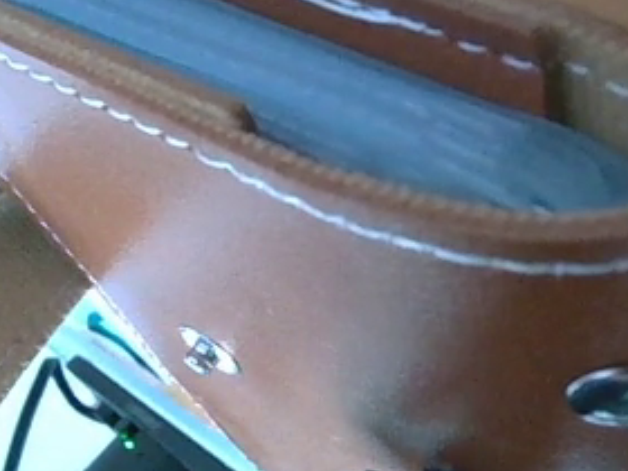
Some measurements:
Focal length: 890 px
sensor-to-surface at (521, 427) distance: 5.9 centimeters
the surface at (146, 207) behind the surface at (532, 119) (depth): 2.6 centimeters
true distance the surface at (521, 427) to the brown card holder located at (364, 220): 2.1 centimeters
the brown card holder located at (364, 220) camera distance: 4.8 centimeters
